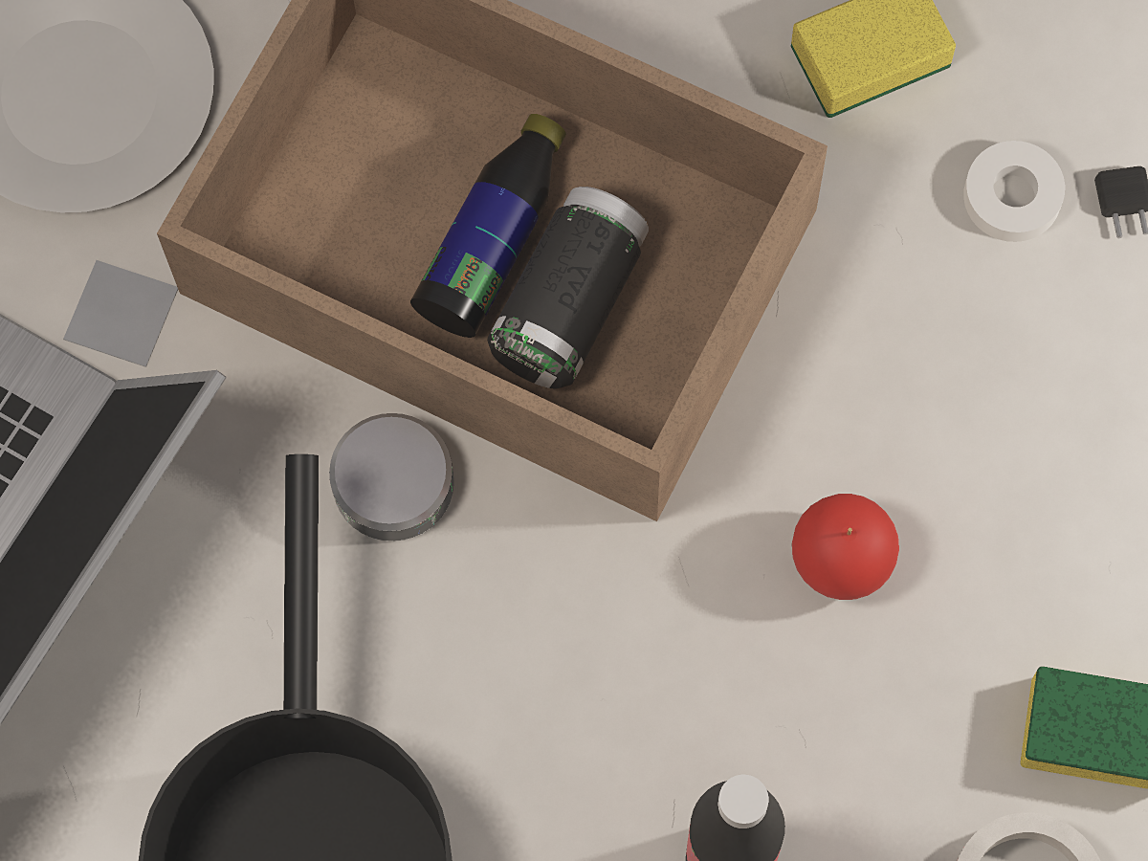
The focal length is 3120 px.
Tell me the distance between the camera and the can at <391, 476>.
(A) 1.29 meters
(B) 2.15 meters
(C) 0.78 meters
B
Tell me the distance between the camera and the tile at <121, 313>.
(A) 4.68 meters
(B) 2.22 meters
B
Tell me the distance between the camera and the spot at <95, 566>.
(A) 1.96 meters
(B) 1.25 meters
A
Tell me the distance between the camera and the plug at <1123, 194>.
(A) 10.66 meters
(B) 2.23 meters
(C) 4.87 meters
B
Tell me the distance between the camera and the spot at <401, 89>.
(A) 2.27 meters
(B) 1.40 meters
A
